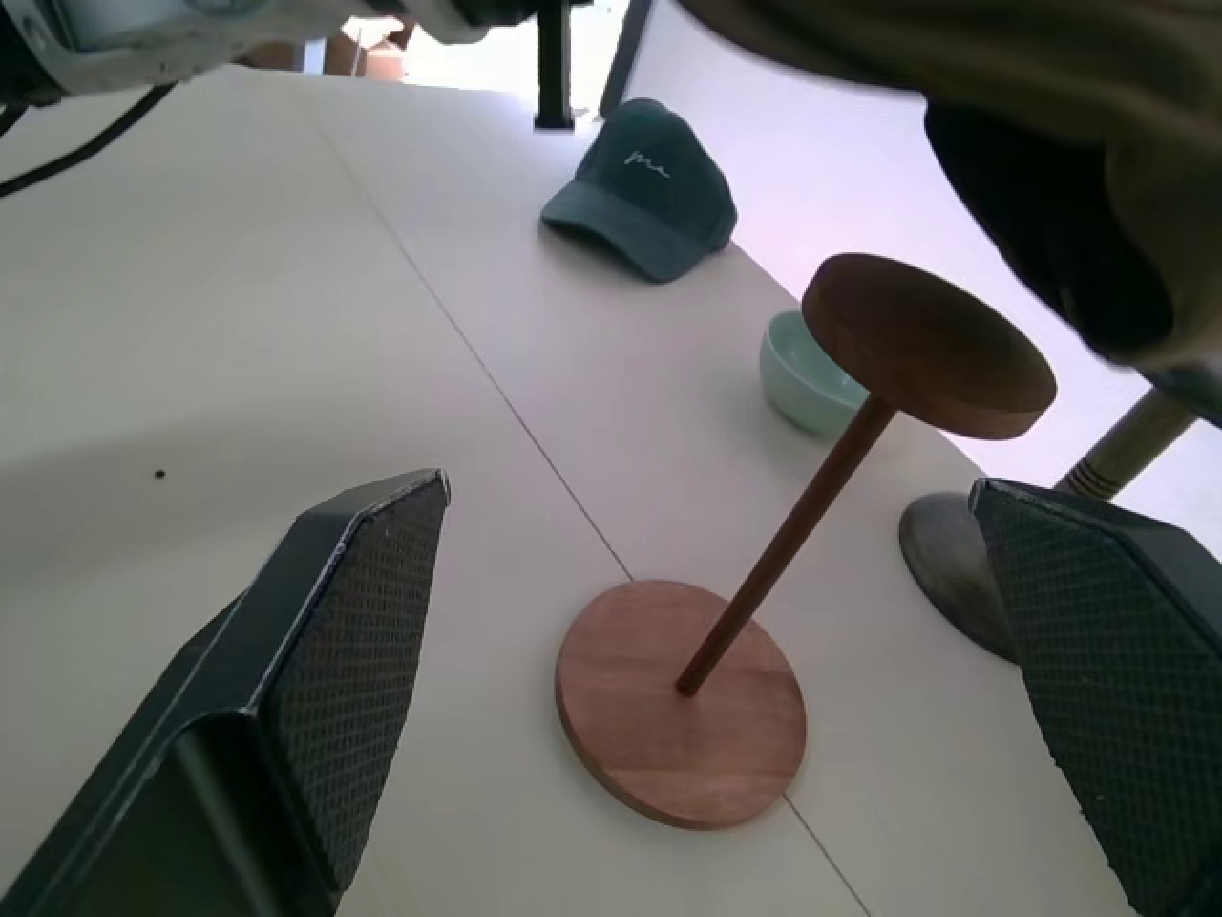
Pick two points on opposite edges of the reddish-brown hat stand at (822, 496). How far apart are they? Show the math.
Actual size ≈ 26.7 cm
Endpoints: (617, 797), (963, 291)
Size in the image = √((963 - 617)² + (797 - 291)²) = 613 px
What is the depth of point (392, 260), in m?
0.63
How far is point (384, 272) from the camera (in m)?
0.61
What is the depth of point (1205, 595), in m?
0.07
